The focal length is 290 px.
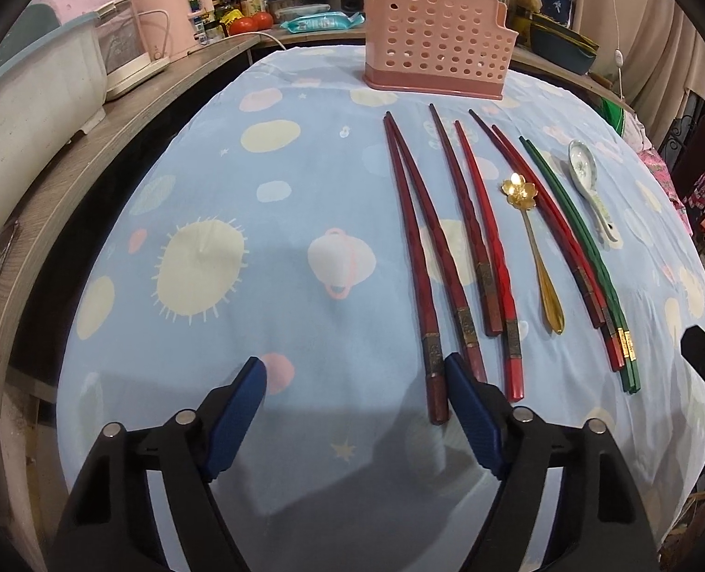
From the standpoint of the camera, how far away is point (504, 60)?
23.3 cm

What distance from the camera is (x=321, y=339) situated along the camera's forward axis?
12.6 centimetres

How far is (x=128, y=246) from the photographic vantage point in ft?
0.518

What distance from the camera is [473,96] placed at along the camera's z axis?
0.871 feet

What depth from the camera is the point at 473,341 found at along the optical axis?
12.2 centimetres

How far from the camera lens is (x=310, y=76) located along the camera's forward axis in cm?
28.5

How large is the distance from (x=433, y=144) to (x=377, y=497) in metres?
0.235

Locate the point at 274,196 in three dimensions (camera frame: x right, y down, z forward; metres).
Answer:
(-0.050, -0.058, 0.173)

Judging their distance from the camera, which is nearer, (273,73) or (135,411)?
(135,411)

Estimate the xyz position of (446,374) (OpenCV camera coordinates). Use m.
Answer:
(0.040, 0.038, 0.112)

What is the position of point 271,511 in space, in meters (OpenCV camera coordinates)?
(-0.033, 0.093, 0.086)

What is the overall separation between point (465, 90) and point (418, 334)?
0.313 m

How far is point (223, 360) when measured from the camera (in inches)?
4.73

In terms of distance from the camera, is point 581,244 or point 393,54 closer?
point 581,244

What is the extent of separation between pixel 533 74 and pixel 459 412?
32.77 inches

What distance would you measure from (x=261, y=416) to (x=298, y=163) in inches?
6.54

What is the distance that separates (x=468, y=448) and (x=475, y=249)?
0.340 feet

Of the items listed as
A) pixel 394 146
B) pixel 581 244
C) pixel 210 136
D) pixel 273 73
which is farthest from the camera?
pixel 273 73

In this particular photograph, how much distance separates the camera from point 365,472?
0.096 metres

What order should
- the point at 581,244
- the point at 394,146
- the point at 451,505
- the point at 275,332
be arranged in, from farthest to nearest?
the point at 394,146 > the point at 581,244 > the point at 275,332 > the point at 451,505

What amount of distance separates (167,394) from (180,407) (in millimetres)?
11

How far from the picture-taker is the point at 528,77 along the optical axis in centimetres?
37.3

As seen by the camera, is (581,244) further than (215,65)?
No
